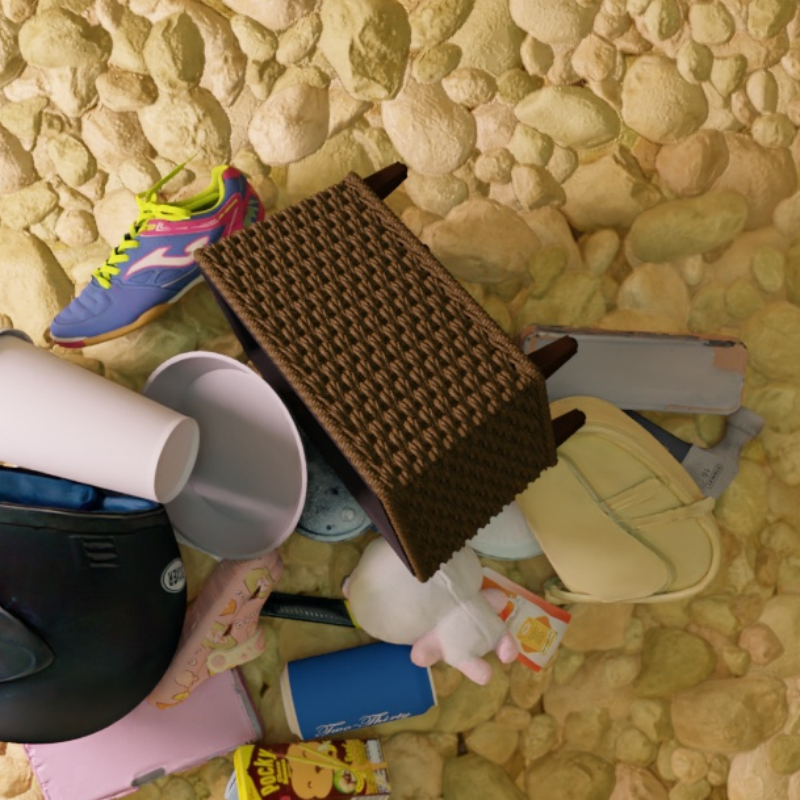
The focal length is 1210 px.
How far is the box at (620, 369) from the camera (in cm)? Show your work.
Edges: (521, 348), (747, 362)
Real size across the view ≈ 21.7 cm
Size in the image = √((747 - 521)² + (362 - 348)²) = 226 px
Depth = focal length · real size / size in the image = 1210 · 21.7 / 226 = 116.2 cm
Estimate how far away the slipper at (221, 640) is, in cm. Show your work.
Edges: (278, 553), (145, 703)
Real size across the view ≈ 19.5 cm
Size in the image = √((278 - 145)² + (703 - 553)²) = 200 px
Depth = focal length · real size / size in the image = 1210 · 19.5 / 200 = 118.0 cm
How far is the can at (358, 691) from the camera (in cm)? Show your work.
Edges: (283, 704), (429, 672)
Real size across the view ≈ 14.8 cm
Size in the image = √((429 - 283)² + (704 - 672)²) = 149 px
Depth = focal length · real size / size in the image = 1210 · 14.8 / 149 = 120.2 cm
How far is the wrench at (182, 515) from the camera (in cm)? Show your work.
Edges: (57, 474), (226, 561)
Real size across the view ≈ 19.2 cm
Size in the image = √((226 - 57)² + (561 - 474)²) = 190 px
Depth = focal length · real size / size in the image = 1210 · 19.2 / 190 = 122.3 cm
